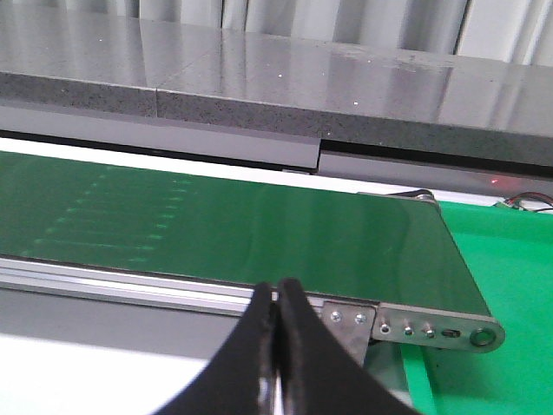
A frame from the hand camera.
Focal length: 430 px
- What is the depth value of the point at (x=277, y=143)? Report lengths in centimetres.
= 59.1
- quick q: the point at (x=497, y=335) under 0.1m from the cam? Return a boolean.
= false
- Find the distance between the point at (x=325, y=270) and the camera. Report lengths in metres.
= 0.304
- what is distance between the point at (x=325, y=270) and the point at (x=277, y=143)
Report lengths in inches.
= 12.6
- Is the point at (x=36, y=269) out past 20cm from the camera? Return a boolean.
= true
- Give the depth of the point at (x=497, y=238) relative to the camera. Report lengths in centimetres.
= 49.4
